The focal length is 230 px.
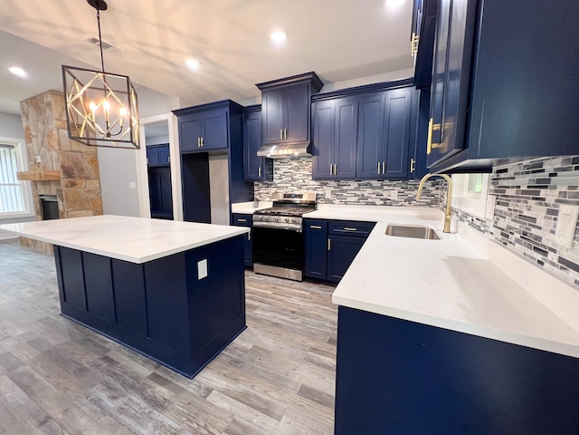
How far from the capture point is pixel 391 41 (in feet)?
7.43

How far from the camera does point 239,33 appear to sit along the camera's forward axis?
85.3 inches

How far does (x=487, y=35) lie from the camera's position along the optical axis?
0.54 m

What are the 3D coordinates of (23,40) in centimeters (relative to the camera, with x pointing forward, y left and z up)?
(248, 286, 190)

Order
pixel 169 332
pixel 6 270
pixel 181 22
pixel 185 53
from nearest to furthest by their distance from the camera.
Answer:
pixel 169 332
pixel 181 22
pixel 185 53
pixel 6 270

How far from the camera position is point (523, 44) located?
512mm

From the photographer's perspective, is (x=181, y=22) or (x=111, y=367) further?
(x=181, y=22)

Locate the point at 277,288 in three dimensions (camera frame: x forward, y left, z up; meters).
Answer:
(2.87, 0.15, -0.88)

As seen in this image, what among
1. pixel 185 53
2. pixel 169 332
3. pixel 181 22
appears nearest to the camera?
pixel 169 332

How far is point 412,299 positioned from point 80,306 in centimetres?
273

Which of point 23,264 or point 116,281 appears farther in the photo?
point 23,264

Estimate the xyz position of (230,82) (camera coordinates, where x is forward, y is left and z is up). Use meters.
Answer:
(3.20, 0.82, 1.87)

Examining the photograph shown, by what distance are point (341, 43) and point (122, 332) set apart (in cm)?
325

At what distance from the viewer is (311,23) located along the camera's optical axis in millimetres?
2029

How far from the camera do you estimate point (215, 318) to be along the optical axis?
172cm

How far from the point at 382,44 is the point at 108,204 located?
215 inches

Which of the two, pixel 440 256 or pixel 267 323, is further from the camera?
pixel 267 323

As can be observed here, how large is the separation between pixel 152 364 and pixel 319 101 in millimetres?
3193

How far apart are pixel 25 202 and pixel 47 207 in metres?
1.84

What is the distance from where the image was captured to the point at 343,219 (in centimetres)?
273

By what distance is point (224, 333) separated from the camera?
1819 millimetres

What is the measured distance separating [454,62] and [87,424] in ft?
7.44

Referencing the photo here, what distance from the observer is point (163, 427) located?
1.21 m
